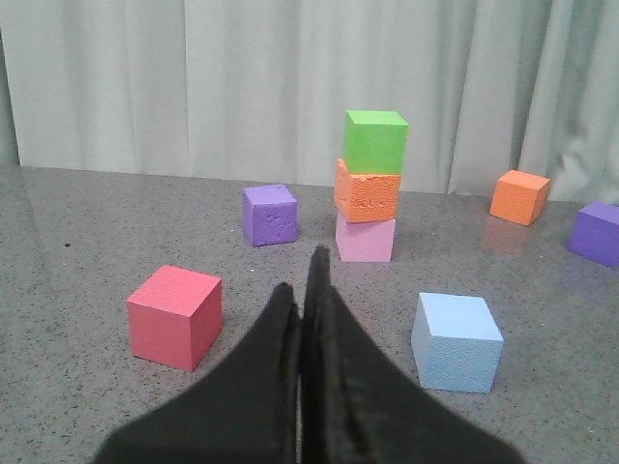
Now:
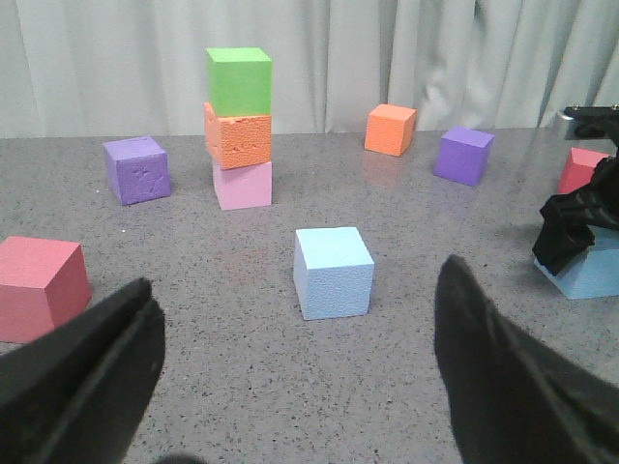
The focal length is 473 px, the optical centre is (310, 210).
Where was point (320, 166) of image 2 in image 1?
[441, 228]
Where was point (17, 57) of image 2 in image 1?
[180, 107]
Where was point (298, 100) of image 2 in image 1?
[423, 159]
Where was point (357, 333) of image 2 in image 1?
[477, 411]
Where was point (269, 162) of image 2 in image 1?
[393, 220]
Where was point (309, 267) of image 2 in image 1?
[432, 333]
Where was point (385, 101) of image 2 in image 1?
[515, 167]
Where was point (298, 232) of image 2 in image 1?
[422, 295]
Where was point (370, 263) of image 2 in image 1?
[499, 340]
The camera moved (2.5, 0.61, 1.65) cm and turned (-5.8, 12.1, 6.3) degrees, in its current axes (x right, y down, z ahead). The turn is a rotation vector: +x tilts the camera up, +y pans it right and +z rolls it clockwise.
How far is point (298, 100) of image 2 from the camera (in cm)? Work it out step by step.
In image 1: (423, 159)
Lens distortion: small
Without the rotation = (423, 159) rotated by (5.8, -12.1, -6.3) degrees = (313, 105)
Disparity in x = 313 − 298 = 15 px
Pixels from centre = 313 − 310 = 3 px
Depth = (focal length × move right − pixels from centre × move ahead) / disparity = (473 × 2.5 − 3 × 1.65) / 15 = (1182.5 − 4.95) / 15 = 1177.55 / 15 = 78.5 cm
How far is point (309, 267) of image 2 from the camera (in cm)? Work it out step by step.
In image 1: (432, 333)
Lens distortion: small
Without the rotation = (432, 333) rotated by (5.8, -12.1, -6.3) degrees = (338, 272)
Disparity in x = 338 − 309 = 29 px
Pixels from centre = 338 − 310 = 28 px
Depth = (focal length × move right − pixels from centre × move ahead) / disparity = (473 × 2.5 − 28 × 1.65) / 29 = (1182.5 − 46.2) / 29 = 1136.3 / 29 = 39.2 cm
